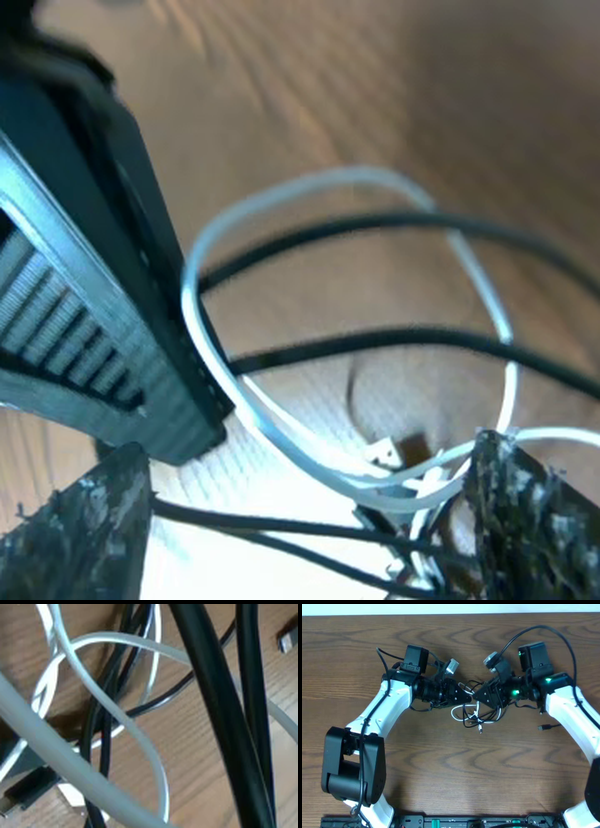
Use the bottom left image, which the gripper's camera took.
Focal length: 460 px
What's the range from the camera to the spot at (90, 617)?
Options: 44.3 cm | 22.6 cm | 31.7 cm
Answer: 22.6 cm
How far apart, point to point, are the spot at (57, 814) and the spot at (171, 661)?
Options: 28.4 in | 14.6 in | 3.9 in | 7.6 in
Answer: 3.9 in
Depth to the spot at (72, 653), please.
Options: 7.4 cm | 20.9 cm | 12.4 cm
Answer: 20.9 cm
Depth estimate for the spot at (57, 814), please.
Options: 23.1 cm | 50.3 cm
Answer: 23.1 cm
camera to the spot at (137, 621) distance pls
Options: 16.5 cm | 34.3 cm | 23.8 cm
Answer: 23.8 cm
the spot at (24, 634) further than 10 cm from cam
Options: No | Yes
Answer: Yes
